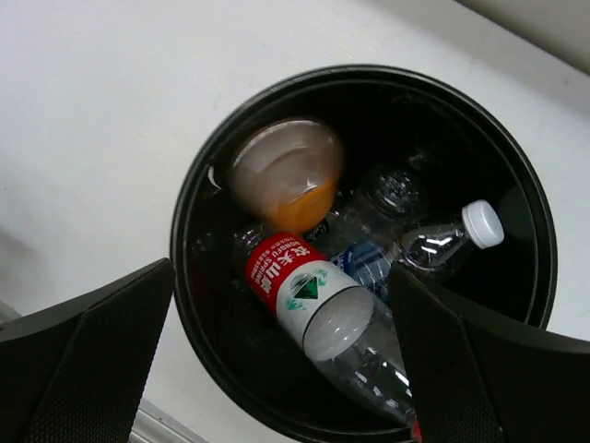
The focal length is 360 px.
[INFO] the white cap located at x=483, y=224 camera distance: 0.24 metres
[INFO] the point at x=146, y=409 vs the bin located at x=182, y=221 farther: the point at x=146, y=409
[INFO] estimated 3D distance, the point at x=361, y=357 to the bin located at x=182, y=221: 0.14 metres
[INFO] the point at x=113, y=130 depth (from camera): 0.51 metres
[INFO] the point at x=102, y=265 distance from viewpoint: 0.49 metres
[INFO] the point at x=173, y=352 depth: 0.48 metres
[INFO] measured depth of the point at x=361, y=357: 0.22 metres
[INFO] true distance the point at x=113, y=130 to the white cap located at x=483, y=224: 0.48 metres
